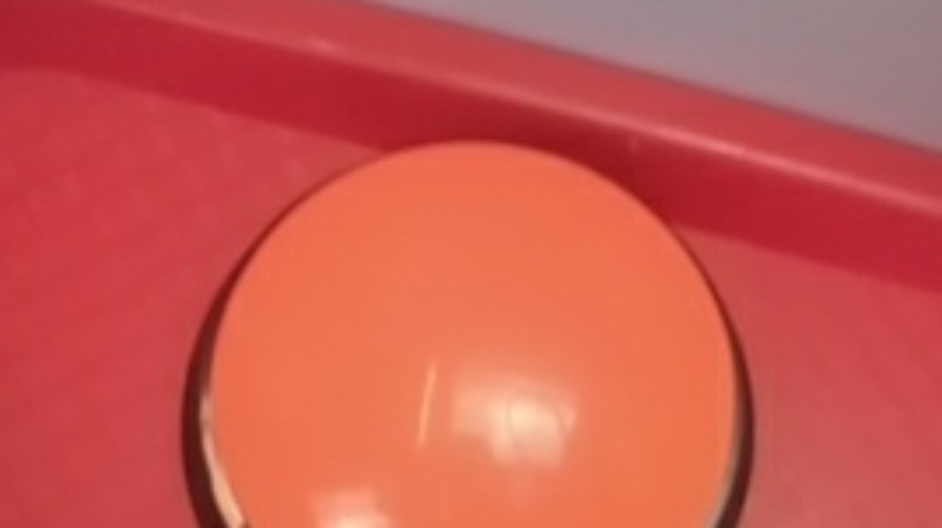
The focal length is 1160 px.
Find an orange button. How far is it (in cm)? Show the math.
Location: (474, 417)
Edges: (207, 527), (721, 321)
Size in the image = √((721 − 207)² + (527 − 321)²) = 554 px
Real size ≈ 7.6 cm
Distance from the camera = focal length × real size ÷ size in the image = 1160 × 7.6 ÷ 554 = 15.9 cm
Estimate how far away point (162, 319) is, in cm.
18.4
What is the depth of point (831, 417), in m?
0.197
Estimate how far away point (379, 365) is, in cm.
15.4
